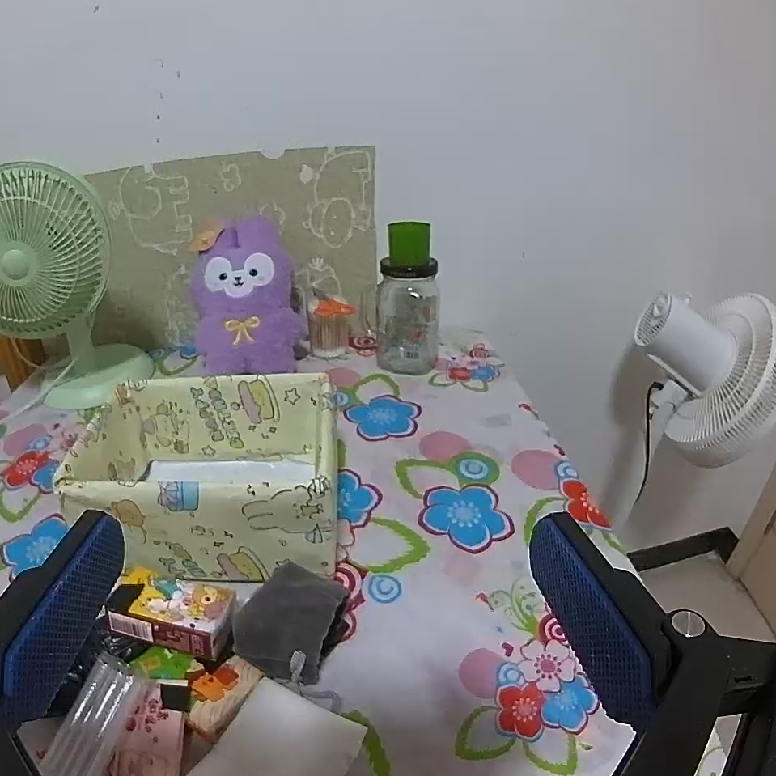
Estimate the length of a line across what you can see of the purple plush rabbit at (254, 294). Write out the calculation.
Actual span ~ 12.9 cm
Edge pixels: (193, 299), (291, 292)
Span in pixels = sqrt((291 - 193)**2 + (299 - 292)**2) = 98 px
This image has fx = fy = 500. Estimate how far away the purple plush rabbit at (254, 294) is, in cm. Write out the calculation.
Depth = focal length * actual span / span in pixels = 500 * 12.9 / 98 = 65.8 cm
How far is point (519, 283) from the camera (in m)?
0.724
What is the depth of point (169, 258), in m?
0.700
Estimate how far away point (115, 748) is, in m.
0.206
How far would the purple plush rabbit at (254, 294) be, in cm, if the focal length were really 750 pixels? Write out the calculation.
Depth = focal length * actual span / span in pixels = 750 * 12.9 / 98 = 98.7 cm
